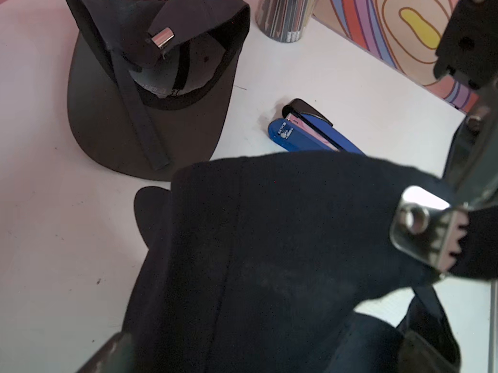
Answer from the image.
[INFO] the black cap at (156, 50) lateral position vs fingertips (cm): left: 11.3
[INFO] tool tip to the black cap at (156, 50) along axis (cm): 29.8
